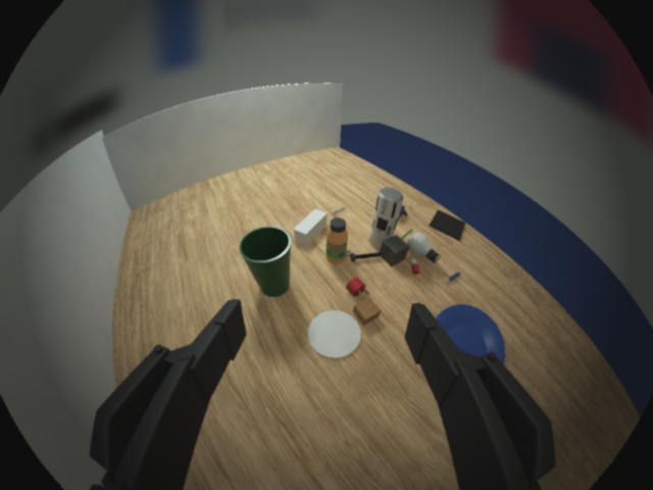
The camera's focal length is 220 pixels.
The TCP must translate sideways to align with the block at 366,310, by 2.6 inches to the right.
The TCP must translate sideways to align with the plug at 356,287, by 2.0 inches to the right.
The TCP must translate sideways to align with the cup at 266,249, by 4.4 inches to the left.
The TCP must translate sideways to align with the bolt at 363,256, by 3.0 inches to the right.
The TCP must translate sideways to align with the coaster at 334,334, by 0.4 inches to the right.
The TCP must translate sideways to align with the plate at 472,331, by 10.8 inches to the right.
